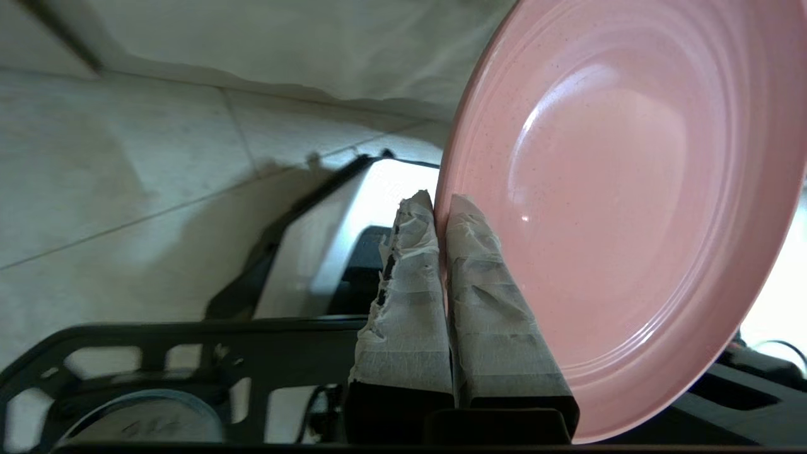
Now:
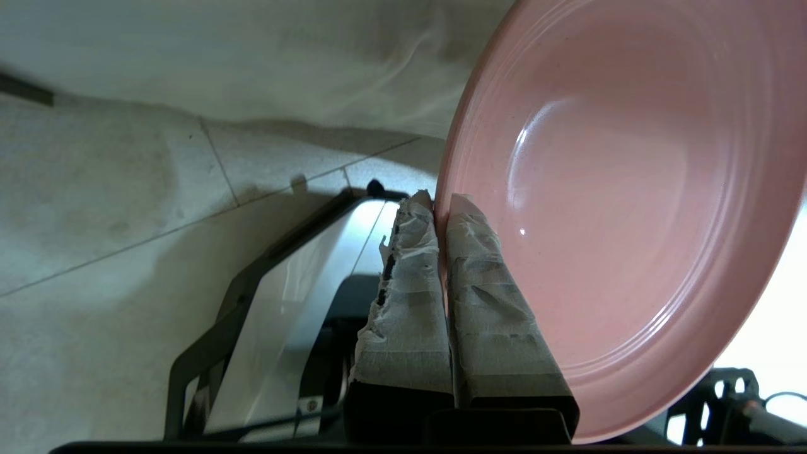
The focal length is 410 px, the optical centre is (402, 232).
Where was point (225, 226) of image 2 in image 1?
[246, 197]
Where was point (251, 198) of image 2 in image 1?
[270, 172]
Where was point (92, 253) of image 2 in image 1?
[125, 218]
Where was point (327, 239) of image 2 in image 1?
[347, 193]
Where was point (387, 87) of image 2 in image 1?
[411, 27]
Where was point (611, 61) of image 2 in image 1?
out of view
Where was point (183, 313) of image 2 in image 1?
[206, 279]
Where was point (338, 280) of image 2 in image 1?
[356, 232]
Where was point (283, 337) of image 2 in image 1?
[306, 283]
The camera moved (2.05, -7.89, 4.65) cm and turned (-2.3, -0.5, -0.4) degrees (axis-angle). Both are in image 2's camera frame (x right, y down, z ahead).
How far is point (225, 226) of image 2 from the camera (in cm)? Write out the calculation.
Same point in image 1: (246, 197)
Lens distortion: small
Corrected for the turn = (246, 197) rotated by (2.3, 0.5, 0.4) degrees = (250, 179)
Disparity in y = 179 - 226 = -47 px
Pixels from centre = 179 - 232 = -53 px
Depth = (focal length * move down - pixels from centre * move ahead) / disparity = (410 * (-7.89) - (-53) * 4.65) / (-47) = (-3234.9 - (-246.45)) / (-47) = -2988.45 / (-47) = 63.6 cm
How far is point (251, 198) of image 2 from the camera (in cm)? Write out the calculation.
Same point in image 1: (270, 172)
Lens distortion: small
Corrected for the turn = (270, 172) rotated by (2.3, 0.5, 0.4) degrees = (274, 154)
Disparity in y = 154 - 198 = -44 px
Pixels from centre = 154 - 232 = -78 px
Depth = (focal length * move down - pixels from centre * move ahead) / disparity = (410 * (-7.89) - (-78) * 4.65) / (-44) = (-3234.9 - (-362.7)) / (-44) = -2872.2 / (-44) = 65.3 cm
